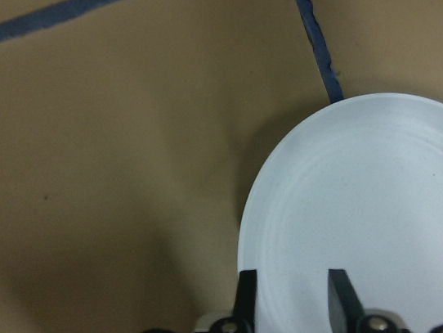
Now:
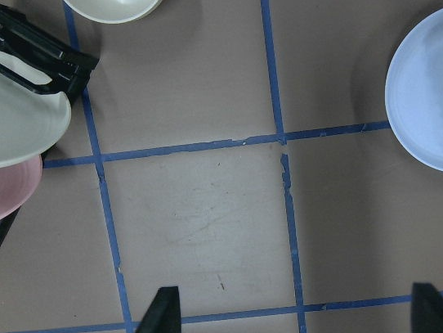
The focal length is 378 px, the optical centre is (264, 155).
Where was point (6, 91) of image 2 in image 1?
out of view
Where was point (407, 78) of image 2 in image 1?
[277, 260]
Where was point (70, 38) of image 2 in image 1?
out of view
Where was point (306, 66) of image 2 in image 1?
[87, 302]
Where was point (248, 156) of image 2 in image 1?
out of view
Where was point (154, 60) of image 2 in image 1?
out of view
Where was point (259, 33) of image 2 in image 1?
out of view
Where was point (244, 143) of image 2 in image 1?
out of view
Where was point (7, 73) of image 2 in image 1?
out of view
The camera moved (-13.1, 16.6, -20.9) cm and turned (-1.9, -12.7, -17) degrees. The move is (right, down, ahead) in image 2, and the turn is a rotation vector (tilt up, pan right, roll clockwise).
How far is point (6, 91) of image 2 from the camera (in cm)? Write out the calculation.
In image 1: out of view, so can't triangulate
Depth by eye ≈ 44.0 cm
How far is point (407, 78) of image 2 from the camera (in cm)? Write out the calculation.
In image 1: (277, 260)
Lens distortion: small
Without the rotation = (277, 260) rotated by (1.9, 12.7, 17) degrees = (331, 261)
Shift in y = 261 - 78 = 183 px
Pixels from centre = 261 - 155 = 106 px
Depth = (focal length * move down - pixels from centre * move ahead) / shift = (378 * 16.6 - 106 * (-20.9)) / 183 = (6274.8 - (-2215.4)) / 183 = 8490.2 / 183 = 46.4 cm
